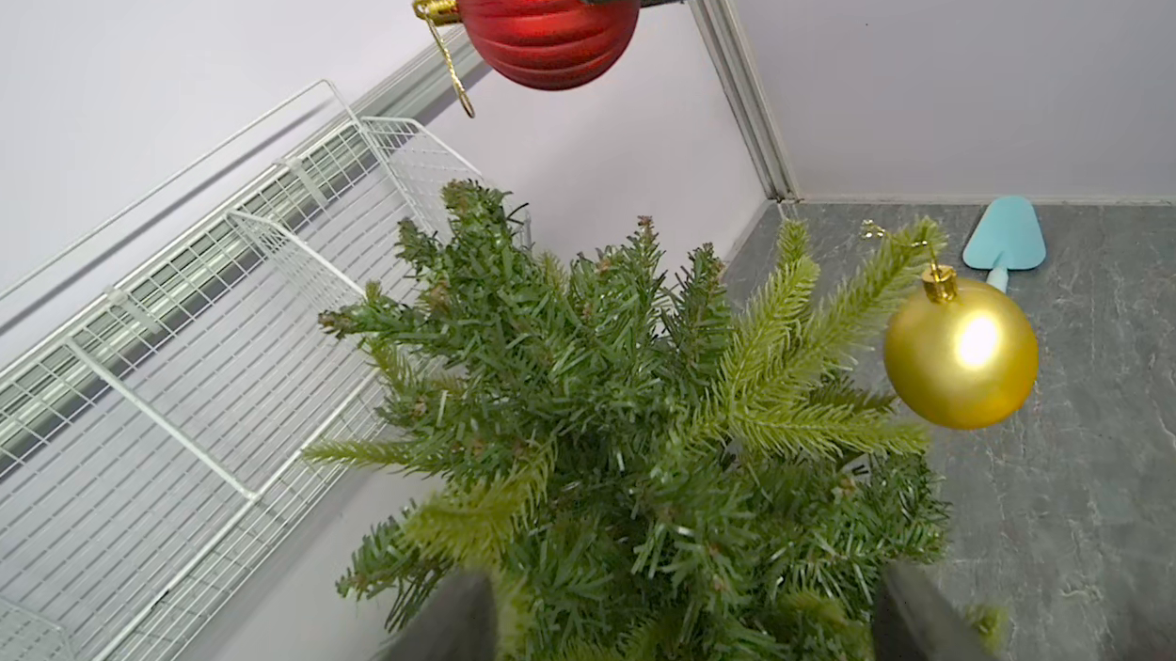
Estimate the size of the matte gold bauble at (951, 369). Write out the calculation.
Actual span ~ 5.5 cm
Edges: (920, 416), (1003, 294)
Span in pixels = sqrt((1003 - 920)**2 + (416 - 294)**2) = 148 px
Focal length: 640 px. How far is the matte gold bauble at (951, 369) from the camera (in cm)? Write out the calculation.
Depth = focal length * actual span / span in pixels = 640 * 5.5 / 148 = 23.8 cm
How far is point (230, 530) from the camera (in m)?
0.324
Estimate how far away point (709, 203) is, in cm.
84.8
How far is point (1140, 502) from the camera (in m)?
0.427
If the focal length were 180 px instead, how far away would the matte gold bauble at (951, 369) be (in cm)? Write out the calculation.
Depth = focal length * actual span / span in pixels = 180 * 5.5 / 148 = 6.7 cm
